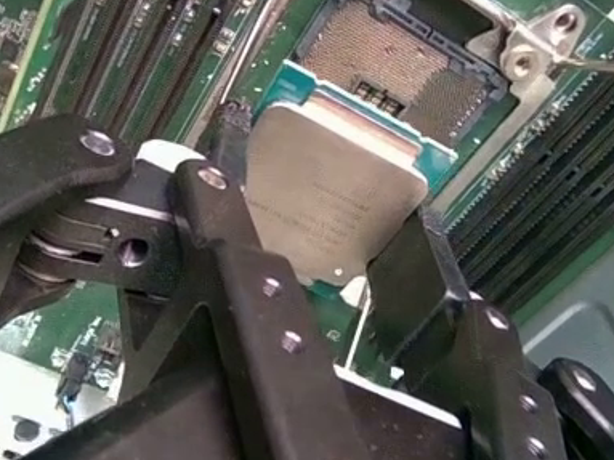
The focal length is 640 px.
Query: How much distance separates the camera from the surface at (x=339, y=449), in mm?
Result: 68 mm
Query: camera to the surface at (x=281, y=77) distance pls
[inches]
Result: 5.4 in
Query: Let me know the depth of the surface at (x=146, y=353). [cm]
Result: 10.1 cm
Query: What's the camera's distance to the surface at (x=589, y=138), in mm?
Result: 175 mm
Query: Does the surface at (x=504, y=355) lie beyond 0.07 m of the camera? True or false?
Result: True
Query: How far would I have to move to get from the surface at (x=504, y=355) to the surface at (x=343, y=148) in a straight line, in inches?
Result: 2.2 in
